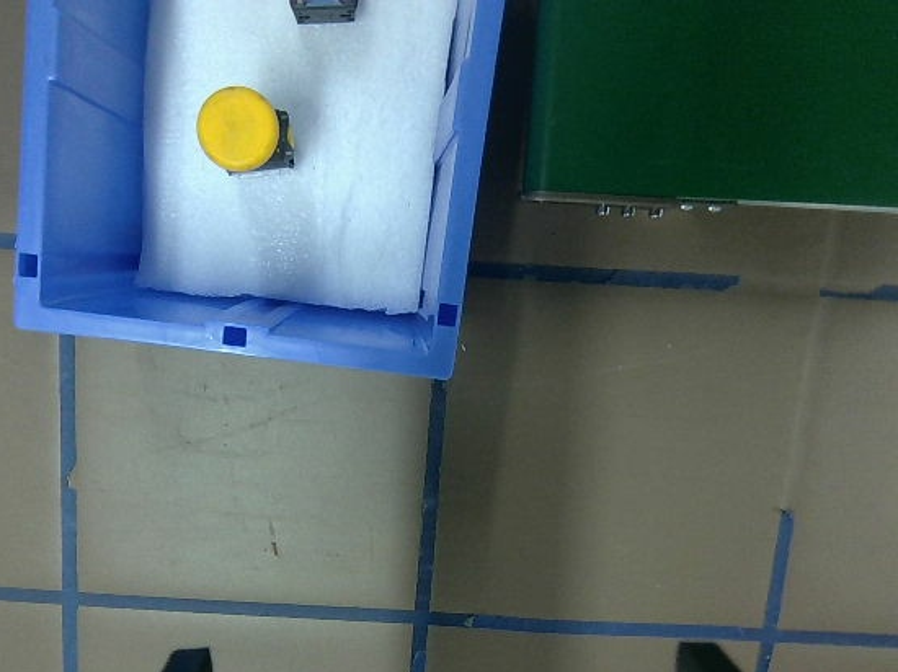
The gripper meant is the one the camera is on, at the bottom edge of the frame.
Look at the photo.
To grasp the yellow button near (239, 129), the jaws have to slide left.
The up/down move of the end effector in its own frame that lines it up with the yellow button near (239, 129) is 0.16 metres up.
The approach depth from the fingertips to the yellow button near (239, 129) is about 0.21 metres.
